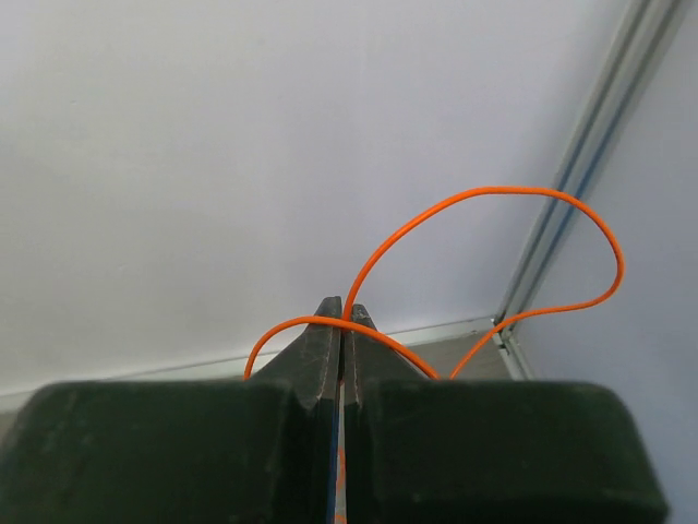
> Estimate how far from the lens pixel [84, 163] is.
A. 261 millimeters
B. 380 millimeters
B
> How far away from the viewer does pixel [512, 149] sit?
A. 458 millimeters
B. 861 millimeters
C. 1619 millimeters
A
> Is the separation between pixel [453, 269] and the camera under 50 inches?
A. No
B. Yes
B
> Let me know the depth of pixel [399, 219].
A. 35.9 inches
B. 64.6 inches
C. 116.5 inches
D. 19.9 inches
D
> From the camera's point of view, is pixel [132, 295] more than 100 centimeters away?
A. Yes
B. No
B
